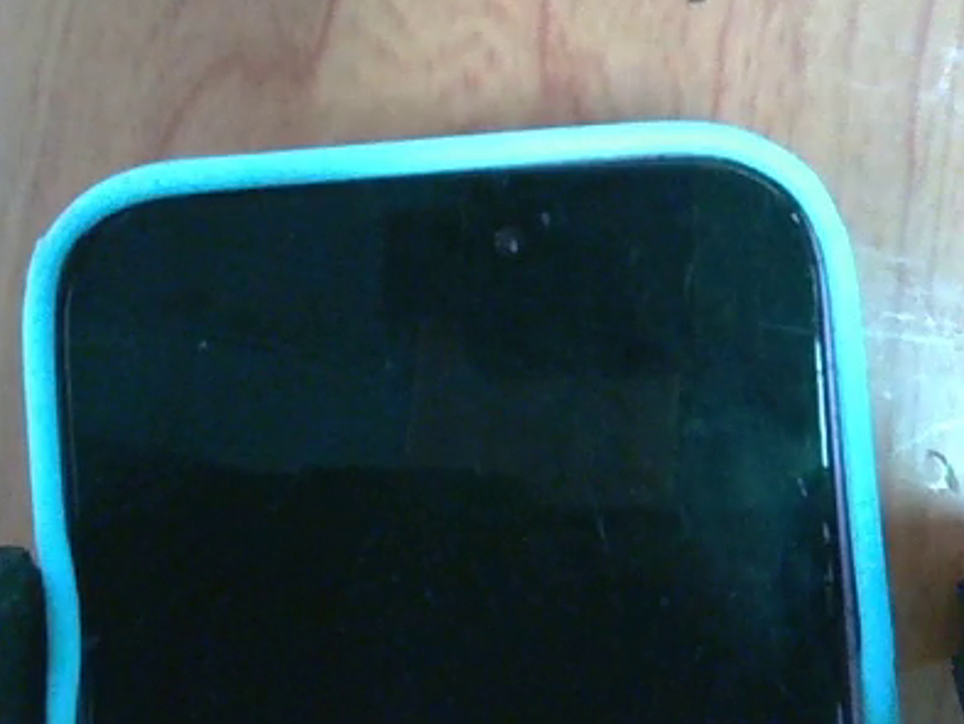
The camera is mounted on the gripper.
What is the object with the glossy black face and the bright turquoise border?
A smartphone in a protective case.
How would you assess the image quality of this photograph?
The image is somewhat soft and grainy, with little detail in the dark areas.
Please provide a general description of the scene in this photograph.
A smartphone in a bright turquoise case lies face up on a wood-grain surface, with its dark screen showing faint reflections and small marks. The lower part of the phone extends out of view. Dark objects, probably parts of the gripper, are partly visible at the left and right edges.
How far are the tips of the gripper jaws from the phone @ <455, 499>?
0.6 inches
